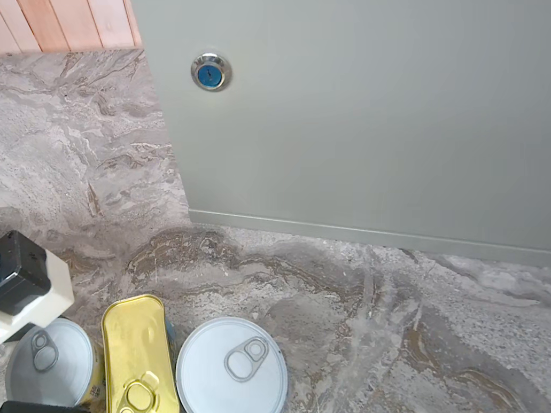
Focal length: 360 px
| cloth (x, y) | Not visible. |
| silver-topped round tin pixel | [51, 363] |
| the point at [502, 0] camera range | 20.3 cm. |
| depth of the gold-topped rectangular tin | 25.2 cm. |
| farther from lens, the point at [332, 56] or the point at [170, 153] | The point at [170, 153]. |
